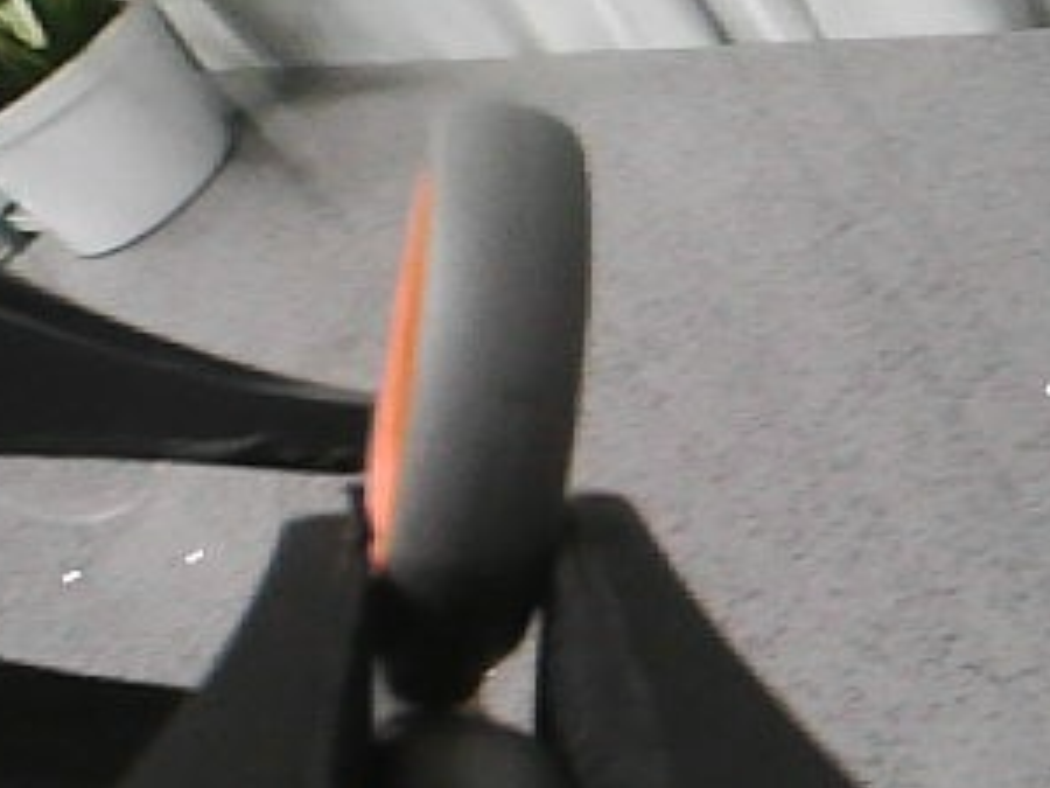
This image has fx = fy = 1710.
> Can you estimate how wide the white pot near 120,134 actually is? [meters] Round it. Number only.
0.15
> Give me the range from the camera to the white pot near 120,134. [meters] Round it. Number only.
1.12
